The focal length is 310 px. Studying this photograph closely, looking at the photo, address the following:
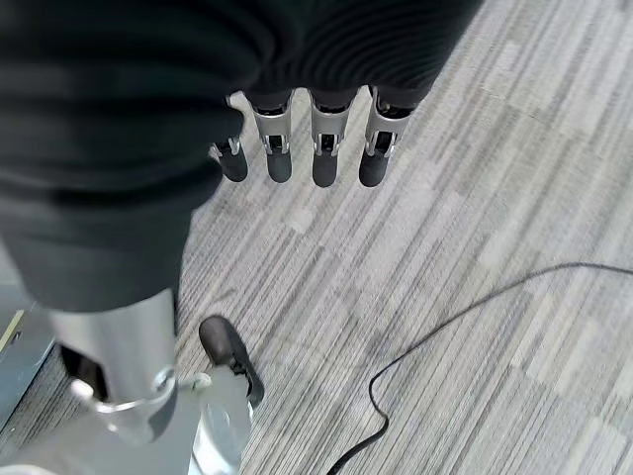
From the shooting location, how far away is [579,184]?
625 millimetres

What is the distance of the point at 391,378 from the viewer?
593 millimetres

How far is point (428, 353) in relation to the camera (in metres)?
0.597

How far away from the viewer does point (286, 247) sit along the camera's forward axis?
1.954 feet

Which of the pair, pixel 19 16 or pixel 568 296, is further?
pixel 568 296

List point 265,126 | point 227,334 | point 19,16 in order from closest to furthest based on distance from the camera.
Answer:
point 19,16, point 265,126, point 227,334

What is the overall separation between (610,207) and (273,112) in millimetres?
801

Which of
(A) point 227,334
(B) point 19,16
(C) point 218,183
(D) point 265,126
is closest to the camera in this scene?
(B) point 19,16

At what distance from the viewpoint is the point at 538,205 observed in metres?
0.621

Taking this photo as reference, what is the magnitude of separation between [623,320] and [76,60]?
88.8cm

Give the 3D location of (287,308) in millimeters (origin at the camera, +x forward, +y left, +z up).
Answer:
(592, 27, -110)

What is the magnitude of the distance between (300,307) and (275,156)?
451mm

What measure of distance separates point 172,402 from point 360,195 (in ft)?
1.749

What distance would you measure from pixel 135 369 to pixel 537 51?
2.918ft

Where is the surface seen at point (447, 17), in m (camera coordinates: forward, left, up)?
(0.067, -0.032, 0.050)

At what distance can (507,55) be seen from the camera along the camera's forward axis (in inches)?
25.06

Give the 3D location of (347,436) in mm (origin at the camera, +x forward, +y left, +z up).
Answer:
(584, -87, -350)

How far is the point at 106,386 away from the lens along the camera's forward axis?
0.080 meters

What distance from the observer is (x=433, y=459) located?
584mm

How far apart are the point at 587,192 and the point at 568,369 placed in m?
0.354

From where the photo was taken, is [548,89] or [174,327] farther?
[548,89]

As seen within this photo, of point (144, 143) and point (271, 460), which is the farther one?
point (271, 460)

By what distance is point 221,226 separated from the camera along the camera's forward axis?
1.941 feet
